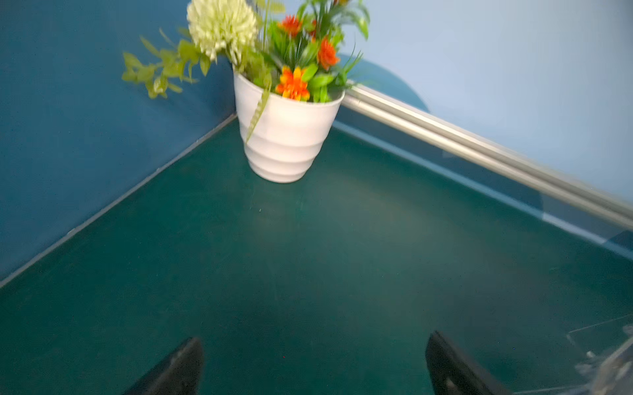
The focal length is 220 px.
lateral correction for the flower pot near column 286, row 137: left
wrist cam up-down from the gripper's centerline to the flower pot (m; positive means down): -0.047
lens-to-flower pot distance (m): 0.225
